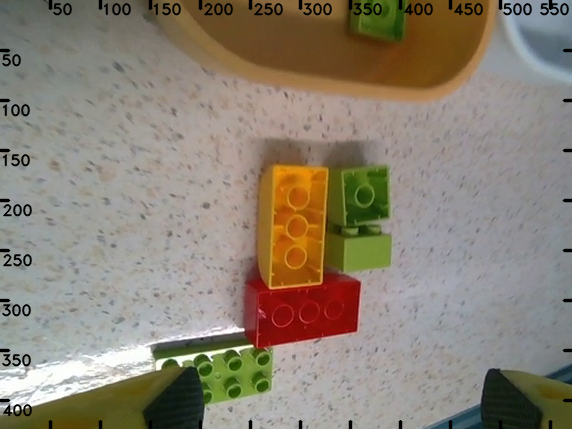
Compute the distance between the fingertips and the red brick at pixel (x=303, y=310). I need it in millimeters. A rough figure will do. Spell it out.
one hundred forty-six millimetres
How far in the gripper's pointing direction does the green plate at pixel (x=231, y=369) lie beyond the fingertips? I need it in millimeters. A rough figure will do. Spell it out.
one hundred three millimetres
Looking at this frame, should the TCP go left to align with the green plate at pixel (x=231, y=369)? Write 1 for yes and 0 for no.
1
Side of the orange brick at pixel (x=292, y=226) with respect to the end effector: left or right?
left
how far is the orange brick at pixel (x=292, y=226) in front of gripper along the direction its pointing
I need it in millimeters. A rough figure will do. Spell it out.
one hundred thirty-six millimetres
